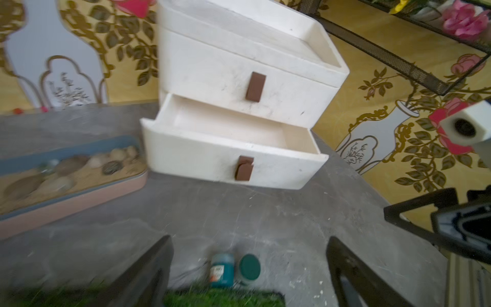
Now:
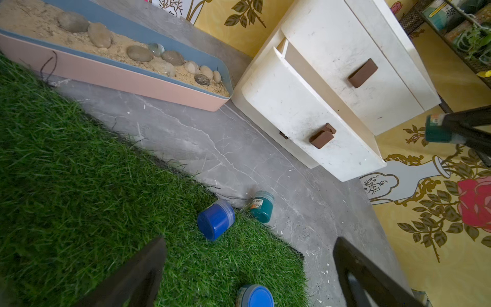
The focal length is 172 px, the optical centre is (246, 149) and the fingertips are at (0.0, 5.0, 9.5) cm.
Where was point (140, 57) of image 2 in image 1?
[21, 192]
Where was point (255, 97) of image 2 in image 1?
[160, 166]
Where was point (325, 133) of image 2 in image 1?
[243, 166]
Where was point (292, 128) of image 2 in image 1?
[214, 173]
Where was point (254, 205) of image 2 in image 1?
[214, 277]
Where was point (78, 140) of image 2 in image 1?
out of view
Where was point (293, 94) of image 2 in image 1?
[188, 149]
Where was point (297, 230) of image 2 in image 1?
[272, 265]
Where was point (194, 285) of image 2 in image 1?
out of view
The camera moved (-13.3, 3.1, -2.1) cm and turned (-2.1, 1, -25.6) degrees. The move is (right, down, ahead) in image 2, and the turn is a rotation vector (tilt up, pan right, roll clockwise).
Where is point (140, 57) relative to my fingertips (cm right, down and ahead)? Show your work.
Same point in image 1: (21, 192)
Lens distortion: small
Without the rotation = (21, 192) rotated by (2.1, -1, 25.6) degrees = (17, 82)
Parallax in x = 17 − 140 = -123 px
Pixels from centre = 17 − 246 = -229 px
Depth = (focal length × move right − pixels from centre × move ahead) / parallax = (172 × (-13.3) − (-229) × (-2.1)) / (-123) = (-2287.6 − 480.9) / (-123) = -2768.5 / (-123) = 22.5 cm
Right of the camera ≈ -14.0 cm
Down from the camera ≈ -11.3 cm
From the fingertips = (right, down, depth) − fingertips = (-14.0, -11.3, 22.5) − (0.0, 5.0, 9.5) = (-14.0, -16.3, 13.0) cm
Between the fingers? no
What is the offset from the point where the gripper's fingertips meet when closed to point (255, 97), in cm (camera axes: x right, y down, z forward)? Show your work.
Same point in image 1: (160, 166)
Lens distortion: small
Without the rotation = (160, 166) rotated by (2.1, -1, 25.6) degrees = (159, 120)
Parallax in x = 159 − 255 = -96 px
Pixels from centre = 159 − 246 = -87 px
Depth = (focal length × move right − pixels from centre × move ahead) / parallax = (172 × (-13.3) − (-87) × (-2.1)) / (-96) = (-2287.6 − 182.7) / (-96) = -2470.3 / (-96) = 25.7 cm
Right of the camera ≈ 1.4 cm
Down from the camera ≈ -7.2 cm
From the fingertips = (right, down, depth) − fingertips = (1.4, -7.2, 25.7) − (0.0, 5.0, 9.5) = (1.4, -12.2, 16.2) cm
Between the fingers? no
